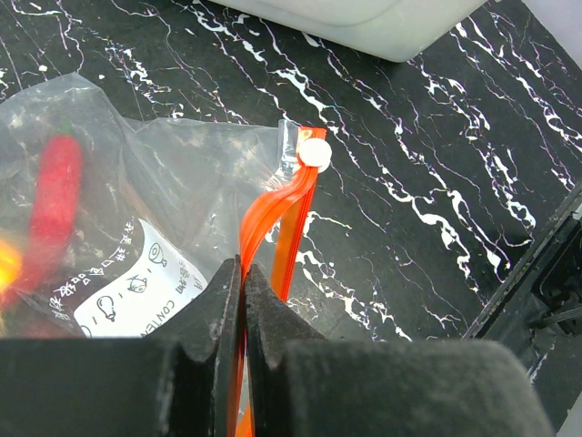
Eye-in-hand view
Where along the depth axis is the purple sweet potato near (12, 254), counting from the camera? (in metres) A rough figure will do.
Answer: no purple sweet potato in view
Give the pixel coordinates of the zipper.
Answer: (264, 212)
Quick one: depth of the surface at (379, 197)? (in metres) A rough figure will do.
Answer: about 0.42 meters
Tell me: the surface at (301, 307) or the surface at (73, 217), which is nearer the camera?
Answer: the surface at (73, 217)
